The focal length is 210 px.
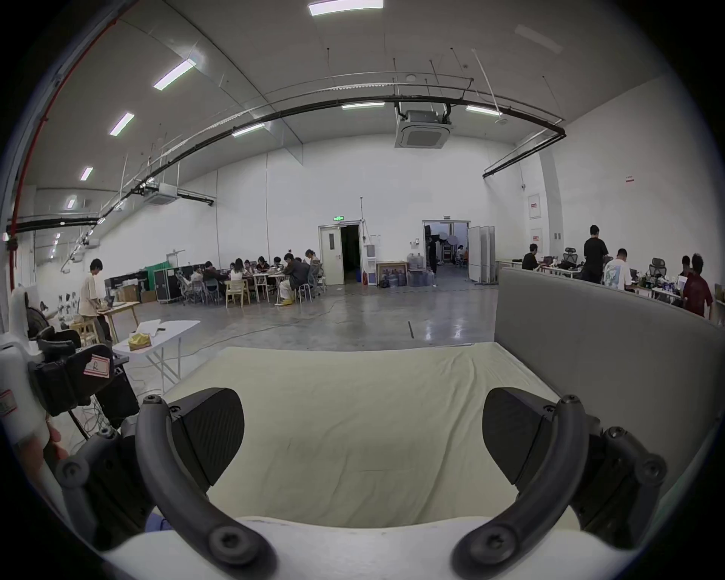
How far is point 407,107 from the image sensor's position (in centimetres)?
437.6

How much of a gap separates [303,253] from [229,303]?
10.153 feet

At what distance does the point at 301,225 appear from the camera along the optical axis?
23.548 ft

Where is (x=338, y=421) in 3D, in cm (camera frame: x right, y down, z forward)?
(-9.1, 50.9, 72.9)

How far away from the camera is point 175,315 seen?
4261 mm

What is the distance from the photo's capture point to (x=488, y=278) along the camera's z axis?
19.794 feet

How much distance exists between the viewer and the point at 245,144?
5630 millimetres

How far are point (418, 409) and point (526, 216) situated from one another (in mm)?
8974

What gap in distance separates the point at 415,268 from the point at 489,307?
3.111 metres

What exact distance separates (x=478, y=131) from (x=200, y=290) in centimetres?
1039.6

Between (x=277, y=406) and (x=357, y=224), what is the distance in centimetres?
695.8

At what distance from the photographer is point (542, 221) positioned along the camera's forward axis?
550.9 centimetres

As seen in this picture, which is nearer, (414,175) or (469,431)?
(469,431)

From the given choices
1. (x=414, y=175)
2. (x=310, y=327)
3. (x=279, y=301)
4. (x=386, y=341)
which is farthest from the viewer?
(x=414, y=175)

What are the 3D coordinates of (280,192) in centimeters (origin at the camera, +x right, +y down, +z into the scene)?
(-297.8, -358.2, 695.0)

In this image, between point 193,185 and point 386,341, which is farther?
point 193,185

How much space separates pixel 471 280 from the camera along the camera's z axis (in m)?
6.867

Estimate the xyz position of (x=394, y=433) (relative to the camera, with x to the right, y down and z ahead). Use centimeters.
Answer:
(11.5, 50.8, 65.1)

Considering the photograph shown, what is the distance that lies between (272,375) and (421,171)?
7.581 metres

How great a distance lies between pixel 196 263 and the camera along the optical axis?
302.72 inches

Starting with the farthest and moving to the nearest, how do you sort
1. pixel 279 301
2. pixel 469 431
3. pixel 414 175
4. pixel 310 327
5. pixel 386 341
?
pixel 414 175, pixel 279 301, pixel 310 327, pixel 386 341, pixel 469 431

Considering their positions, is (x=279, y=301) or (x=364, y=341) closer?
(x=364, y=341)

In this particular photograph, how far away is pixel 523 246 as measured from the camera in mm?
6606
